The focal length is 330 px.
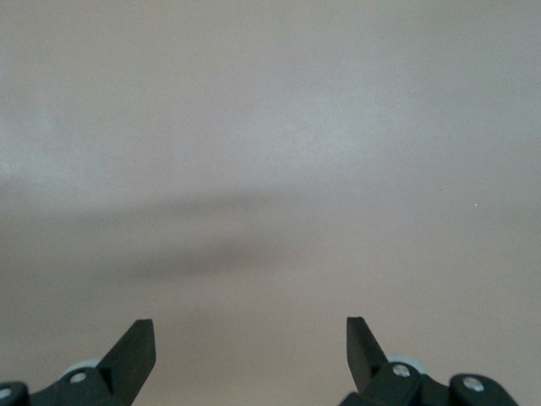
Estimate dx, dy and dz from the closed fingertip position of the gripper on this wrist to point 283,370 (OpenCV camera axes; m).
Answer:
(0.031, 0.240, 0.426)

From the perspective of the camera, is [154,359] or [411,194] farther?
[411,194]

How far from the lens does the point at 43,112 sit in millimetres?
535

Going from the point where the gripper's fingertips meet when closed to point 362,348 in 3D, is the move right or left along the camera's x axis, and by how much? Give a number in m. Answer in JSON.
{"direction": "right", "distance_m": 0.045}

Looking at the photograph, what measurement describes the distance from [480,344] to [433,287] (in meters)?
0.143

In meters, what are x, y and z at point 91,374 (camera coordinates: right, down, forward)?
(-0.060, 0.056, 0.107)

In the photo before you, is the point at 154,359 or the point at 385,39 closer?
the point at 154,359

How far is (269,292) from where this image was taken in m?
0.573

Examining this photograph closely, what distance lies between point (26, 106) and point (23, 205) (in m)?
0.164

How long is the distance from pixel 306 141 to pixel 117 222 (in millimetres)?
348

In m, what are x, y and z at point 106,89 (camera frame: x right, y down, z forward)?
(-0.273, -0.188, 0.531)

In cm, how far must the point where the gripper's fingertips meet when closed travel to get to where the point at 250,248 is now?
40.2

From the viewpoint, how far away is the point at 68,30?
1.709 feet

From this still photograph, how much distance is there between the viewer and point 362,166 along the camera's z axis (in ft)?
1.803

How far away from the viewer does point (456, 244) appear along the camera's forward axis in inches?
22.26

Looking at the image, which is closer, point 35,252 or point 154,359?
point 154,359

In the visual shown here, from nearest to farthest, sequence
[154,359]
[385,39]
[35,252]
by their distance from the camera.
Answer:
[154,359] → [385,39] → [35,252]

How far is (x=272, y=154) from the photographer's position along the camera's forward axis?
546 millimetres

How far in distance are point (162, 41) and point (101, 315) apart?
18.93 inches

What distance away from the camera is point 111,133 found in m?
0.540

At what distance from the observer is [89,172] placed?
0.547 metres

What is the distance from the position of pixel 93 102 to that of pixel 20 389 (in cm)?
53.5

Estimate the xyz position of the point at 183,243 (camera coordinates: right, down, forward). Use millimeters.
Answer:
(-153, 67, 562)

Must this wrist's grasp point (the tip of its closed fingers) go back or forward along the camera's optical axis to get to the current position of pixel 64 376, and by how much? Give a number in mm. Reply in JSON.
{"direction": "back", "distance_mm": 58}

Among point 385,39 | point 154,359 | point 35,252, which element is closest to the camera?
point 154,359

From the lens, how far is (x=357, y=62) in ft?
1.737

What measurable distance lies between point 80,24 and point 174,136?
0.229 meters
